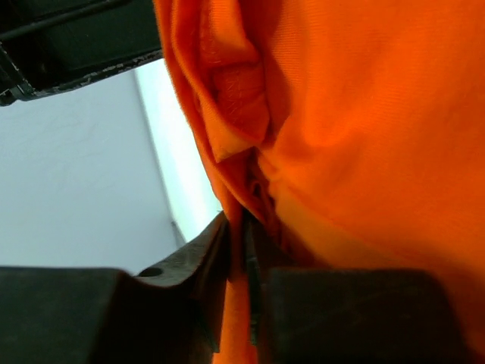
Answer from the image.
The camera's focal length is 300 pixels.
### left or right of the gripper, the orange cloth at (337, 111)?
right

